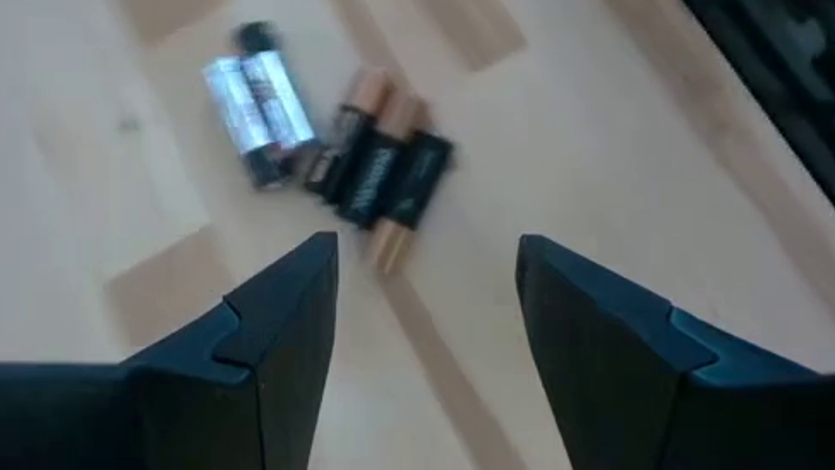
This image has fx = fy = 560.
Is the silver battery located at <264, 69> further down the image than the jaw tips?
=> no
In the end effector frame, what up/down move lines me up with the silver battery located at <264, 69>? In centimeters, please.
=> up: 2.1 cm
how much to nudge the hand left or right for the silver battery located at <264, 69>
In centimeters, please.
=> left: 5.1 cm
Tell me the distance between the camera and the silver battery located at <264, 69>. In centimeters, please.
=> about 19.1 cm
